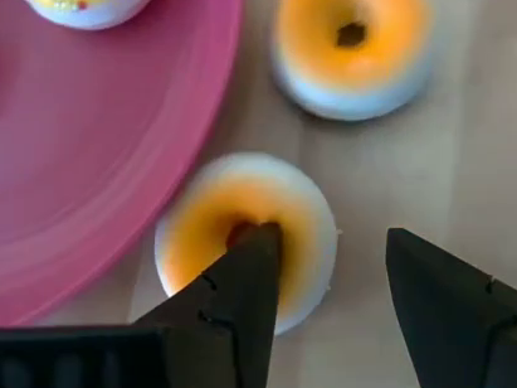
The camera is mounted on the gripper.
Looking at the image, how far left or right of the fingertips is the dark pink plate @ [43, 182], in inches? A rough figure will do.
left: 4 in

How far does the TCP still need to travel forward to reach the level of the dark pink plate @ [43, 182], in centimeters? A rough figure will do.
4 cm

